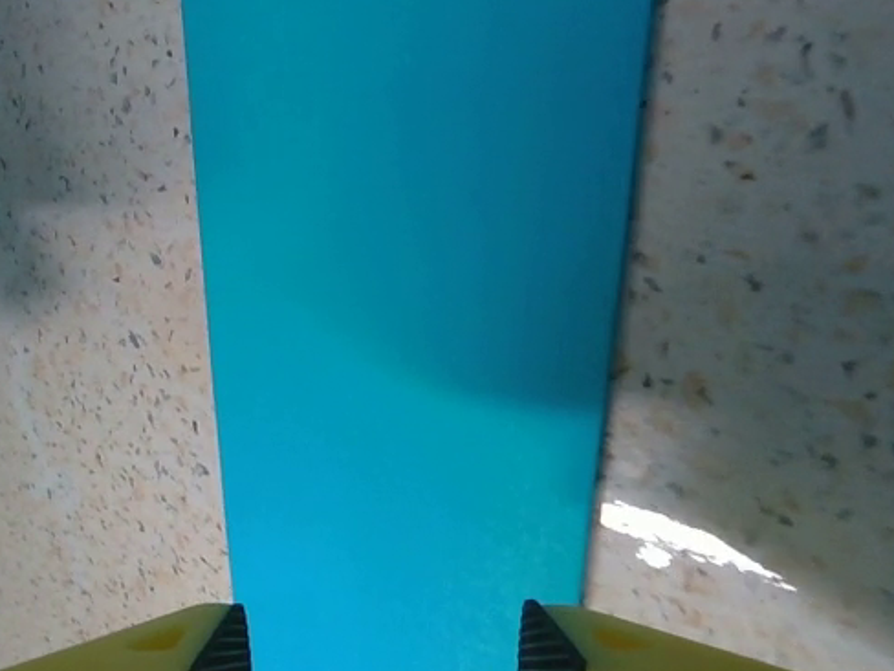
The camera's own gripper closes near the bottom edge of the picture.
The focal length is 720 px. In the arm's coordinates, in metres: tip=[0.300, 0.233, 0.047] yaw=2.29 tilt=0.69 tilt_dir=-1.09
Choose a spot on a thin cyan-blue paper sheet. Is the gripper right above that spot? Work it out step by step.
Thin cyan-blue paper sheet: pixel (414, 94)
Spot straight below the gripper: (529, 519)
Offset right in the image ≈ -0.023 m
Offset up in the image ≈ 0.069 m
Image right, in the arm's axes = (cos(yaw), sin(yaw)) = (cos(2.29), sin(2.29)) = (-0.659, 0.752)
Image up, in the arm's axes = (-sin(yaw), cos(yaw)) = (-0.752, -0.659)
Move = offset right × image right + offset up × image up = -0.023 × (-0.659, 0.752) + 0.069 × (-0.752, -0.659) = (-0.037, -0.063) m
Goal = tip + move = (0.300, 0.233) + (-0.037, -0.063) = (0.263, 0.170) m
Distance to move = √((-0.037)² + (-0.063)²) = 0.073 m
Lined up (within 0.02 m)? 0.073 ≥ 0.02, so no
